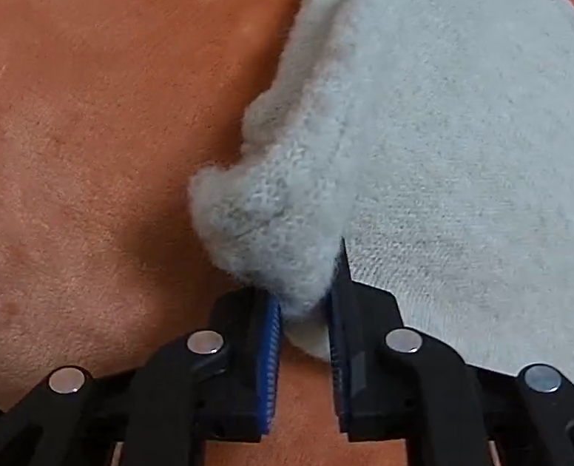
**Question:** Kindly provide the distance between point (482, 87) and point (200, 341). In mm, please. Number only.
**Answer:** 155

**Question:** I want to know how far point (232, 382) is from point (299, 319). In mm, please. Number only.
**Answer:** 33

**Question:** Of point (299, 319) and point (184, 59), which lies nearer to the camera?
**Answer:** point (299, 319)

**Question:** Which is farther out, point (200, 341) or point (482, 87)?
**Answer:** point (482, 87)

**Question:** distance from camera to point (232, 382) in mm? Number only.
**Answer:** 79

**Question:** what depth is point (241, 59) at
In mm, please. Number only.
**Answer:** 141

